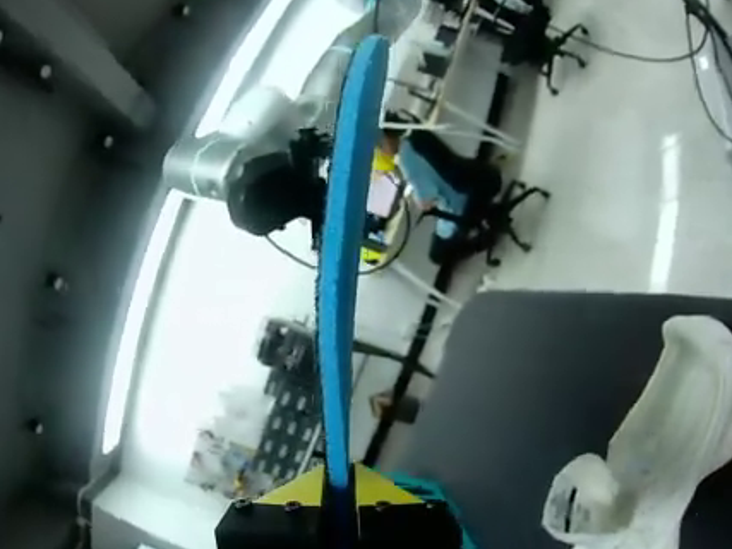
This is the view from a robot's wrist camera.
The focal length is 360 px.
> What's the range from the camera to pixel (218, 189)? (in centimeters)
42.2 cm
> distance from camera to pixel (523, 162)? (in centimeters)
253.9 cm
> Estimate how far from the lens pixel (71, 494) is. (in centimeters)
216.2 cm
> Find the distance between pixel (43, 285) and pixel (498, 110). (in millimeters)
4494 mm
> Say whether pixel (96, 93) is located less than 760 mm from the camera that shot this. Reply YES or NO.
NO
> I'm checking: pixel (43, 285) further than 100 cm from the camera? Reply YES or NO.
YES
